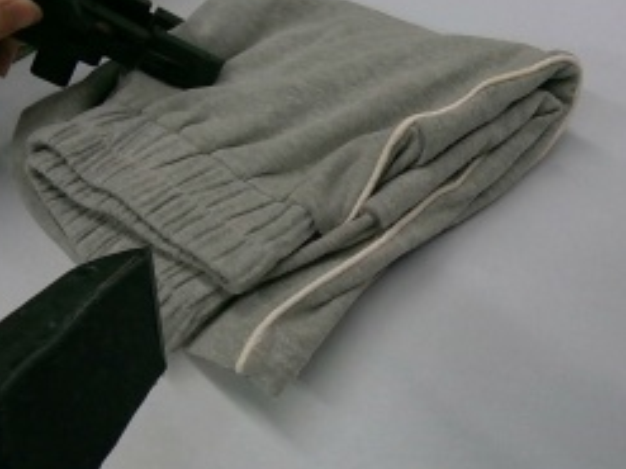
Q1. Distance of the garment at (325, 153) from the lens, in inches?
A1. 9.4 inches

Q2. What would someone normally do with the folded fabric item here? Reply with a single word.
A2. Wear

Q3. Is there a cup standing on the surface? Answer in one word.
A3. No

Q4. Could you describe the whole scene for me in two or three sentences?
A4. A folded grey piece of clothing with a gathered elastic waistband and cream piping lies on a plain, pale surface. Dark gripper parts reach in from the left side, and a bit of a person's hand shows at the upper left edge.

